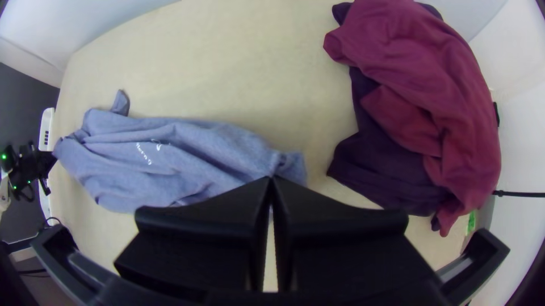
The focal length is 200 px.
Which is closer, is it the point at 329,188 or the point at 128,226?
the point at 329,188

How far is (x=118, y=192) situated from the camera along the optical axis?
23.4 cm

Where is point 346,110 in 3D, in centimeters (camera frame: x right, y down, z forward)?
(8.8, -2.3, 22.1)

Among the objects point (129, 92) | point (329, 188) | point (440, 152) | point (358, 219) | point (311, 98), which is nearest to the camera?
point (358, 219)

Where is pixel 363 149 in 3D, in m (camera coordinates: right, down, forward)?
(0.094, 0.020, 0.188)

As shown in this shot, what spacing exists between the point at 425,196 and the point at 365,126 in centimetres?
11.0

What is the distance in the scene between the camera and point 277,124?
9.14 inches

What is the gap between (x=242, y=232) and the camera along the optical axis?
3.7 cm

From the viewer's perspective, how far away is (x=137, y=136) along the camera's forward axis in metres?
0.244

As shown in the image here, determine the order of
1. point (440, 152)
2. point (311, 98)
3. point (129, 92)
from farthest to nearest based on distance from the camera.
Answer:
point (129, 92), point (311, 98), point (440, 152)

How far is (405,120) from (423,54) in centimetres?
7.9

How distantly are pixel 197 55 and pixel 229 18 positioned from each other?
0.081 m

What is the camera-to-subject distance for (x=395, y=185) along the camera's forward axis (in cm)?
17.4

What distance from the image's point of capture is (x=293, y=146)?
0.225 meters

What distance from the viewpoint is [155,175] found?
0.237 m

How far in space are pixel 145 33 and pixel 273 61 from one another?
0.306 metres

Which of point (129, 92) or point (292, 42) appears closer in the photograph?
point (292, 42)

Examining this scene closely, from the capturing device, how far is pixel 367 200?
0.654 feet

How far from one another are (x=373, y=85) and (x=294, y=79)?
0.097m

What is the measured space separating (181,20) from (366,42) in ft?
1.044

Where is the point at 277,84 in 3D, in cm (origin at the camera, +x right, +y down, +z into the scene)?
(0.6, -5.7, 24.1)

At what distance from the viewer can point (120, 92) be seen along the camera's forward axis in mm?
290

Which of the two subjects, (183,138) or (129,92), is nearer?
(183,138)
